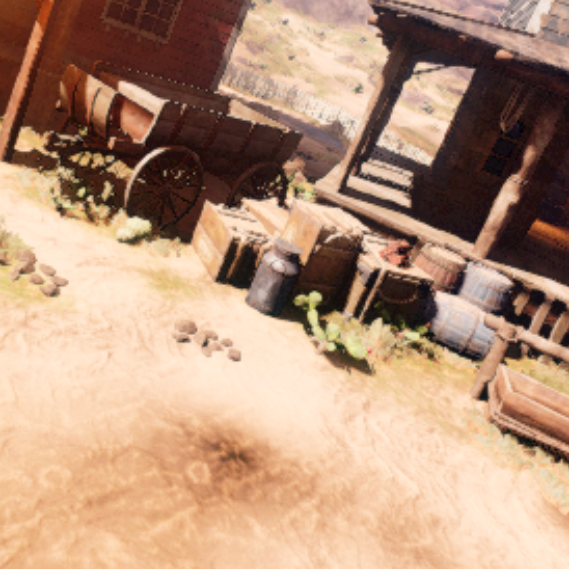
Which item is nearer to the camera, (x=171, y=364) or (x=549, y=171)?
(x=171, y=364)

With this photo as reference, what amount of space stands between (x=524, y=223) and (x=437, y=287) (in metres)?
2.91

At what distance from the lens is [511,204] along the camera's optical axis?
9.30 m

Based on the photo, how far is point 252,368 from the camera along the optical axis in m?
6.23

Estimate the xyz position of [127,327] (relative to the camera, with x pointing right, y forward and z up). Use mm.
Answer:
(-1396, 5911, -337)

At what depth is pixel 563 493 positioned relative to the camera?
6361 millimetres

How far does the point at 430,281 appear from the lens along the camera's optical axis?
821cm

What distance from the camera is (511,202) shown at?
9299 millimetres

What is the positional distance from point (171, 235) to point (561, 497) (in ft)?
16.3

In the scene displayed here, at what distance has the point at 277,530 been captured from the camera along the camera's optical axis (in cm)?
450

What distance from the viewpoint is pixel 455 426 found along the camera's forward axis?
6920mm

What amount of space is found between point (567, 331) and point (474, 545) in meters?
5.18

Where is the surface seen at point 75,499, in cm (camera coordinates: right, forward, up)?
(-120, 397, -118)

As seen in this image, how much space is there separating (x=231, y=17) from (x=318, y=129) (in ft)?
45.3

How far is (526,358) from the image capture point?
9820mm

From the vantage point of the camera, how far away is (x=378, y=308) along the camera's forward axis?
26.1 feet

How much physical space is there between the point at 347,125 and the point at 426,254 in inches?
771

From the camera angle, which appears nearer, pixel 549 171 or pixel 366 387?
pixel 366 387

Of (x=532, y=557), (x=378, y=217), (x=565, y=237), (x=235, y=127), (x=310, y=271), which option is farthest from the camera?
(x=565, y=237)

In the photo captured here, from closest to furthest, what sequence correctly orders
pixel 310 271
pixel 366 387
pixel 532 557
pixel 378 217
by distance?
pixel 532 557, pixel 366 387, pixel 310 271, pixel 378 217

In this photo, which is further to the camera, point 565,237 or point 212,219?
point 565,237

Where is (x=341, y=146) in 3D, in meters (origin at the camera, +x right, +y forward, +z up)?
(2.07, 24.34, 5.23)

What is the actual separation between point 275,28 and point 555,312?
104ft
